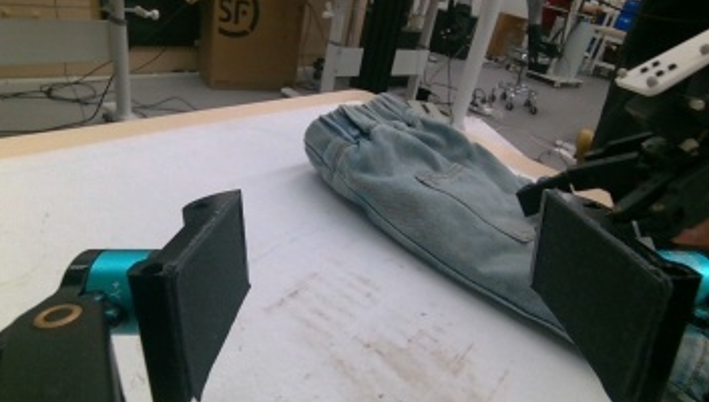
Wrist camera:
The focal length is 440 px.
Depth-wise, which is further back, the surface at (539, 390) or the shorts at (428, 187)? the shorts at (428, 187)
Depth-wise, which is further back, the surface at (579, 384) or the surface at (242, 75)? the surface at (242, 75)
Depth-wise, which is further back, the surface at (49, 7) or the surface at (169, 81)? the surface at (169, 81)
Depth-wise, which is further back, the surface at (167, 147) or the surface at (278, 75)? the surface at (278, 75)
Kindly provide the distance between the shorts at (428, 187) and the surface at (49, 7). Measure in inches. 91.8 in
